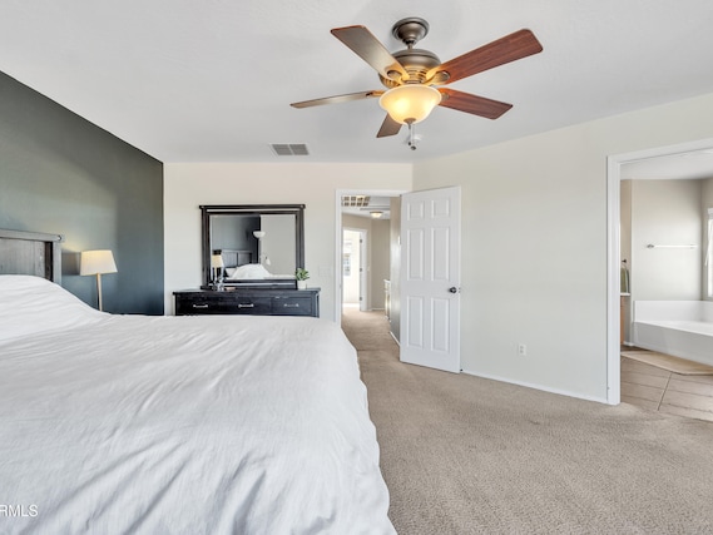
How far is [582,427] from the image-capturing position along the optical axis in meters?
2.49

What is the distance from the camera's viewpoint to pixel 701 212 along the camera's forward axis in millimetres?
4903

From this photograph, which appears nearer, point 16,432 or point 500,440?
point 16,432

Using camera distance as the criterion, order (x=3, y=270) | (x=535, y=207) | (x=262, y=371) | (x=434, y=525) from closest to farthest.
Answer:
1. (x=262, y=371)
2. (x=434, y=525)
3. (x=3, y=270)
4. (x=535, y=207)

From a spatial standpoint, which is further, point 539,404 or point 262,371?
point 539,404

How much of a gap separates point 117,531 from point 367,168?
3.91 meters

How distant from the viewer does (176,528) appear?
0.71 meters

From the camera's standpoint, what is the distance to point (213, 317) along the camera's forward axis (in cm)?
226

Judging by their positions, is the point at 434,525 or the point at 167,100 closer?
the point at 434,525

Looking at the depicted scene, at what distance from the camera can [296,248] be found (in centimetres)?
413

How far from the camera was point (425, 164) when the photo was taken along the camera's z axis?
13.2 feet

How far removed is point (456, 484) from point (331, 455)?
4.47 ft

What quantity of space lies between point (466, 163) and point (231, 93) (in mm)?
2458

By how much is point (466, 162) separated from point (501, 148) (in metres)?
0.37

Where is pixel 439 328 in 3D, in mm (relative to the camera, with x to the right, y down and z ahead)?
(920, 685, 3855)

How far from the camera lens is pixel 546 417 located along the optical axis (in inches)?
104

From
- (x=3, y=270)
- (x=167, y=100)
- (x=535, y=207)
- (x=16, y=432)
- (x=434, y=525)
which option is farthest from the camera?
(x=535, y=207)

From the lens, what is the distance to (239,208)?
4065 mm

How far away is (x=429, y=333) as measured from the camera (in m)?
3.93

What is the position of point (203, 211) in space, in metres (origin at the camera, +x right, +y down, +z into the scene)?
(-1.83, -0.67, 4.06)

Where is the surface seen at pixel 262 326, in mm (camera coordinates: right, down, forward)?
(-541, 337, 1957)

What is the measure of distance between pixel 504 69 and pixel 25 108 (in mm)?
3189

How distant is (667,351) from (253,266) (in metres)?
5.36
